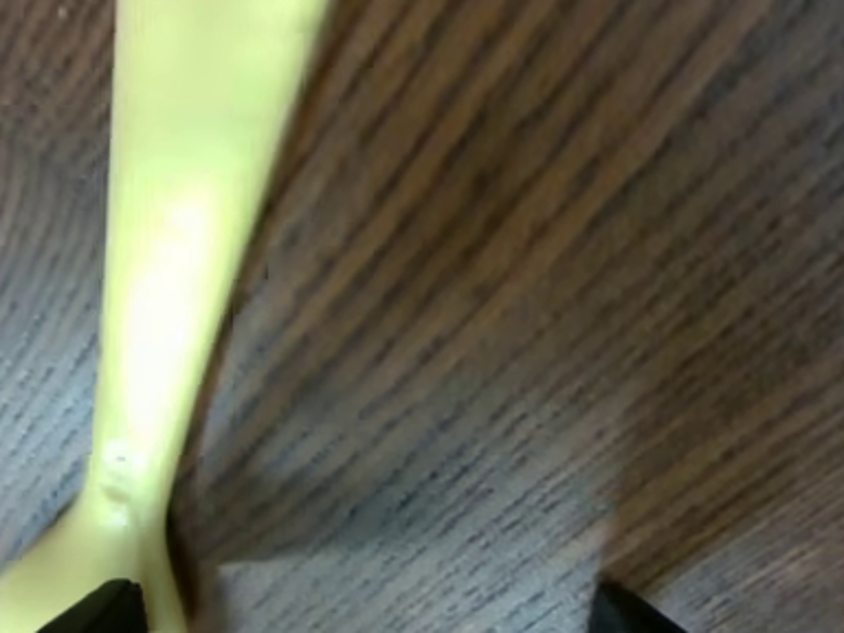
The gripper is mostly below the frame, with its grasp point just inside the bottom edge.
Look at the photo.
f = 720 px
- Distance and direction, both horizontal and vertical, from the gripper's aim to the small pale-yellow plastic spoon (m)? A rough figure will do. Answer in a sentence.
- Relative to where the gripper currently aims, the small pale-yellow plastic spoon lies 0.01m left and 0.07m up.
